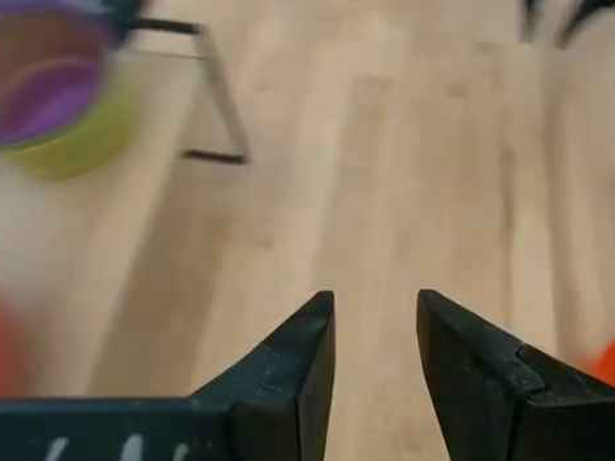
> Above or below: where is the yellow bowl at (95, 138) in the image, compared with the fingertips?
above
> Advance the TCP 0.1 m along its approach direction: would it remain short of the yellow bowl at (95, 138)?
yes
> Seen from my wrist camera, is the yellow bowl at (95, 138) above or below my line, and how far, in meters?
up: 0.023
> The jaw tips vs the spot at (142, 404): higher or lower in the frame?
higher
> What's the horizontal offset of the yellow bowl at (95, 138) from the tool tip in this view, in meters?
left: 0.174
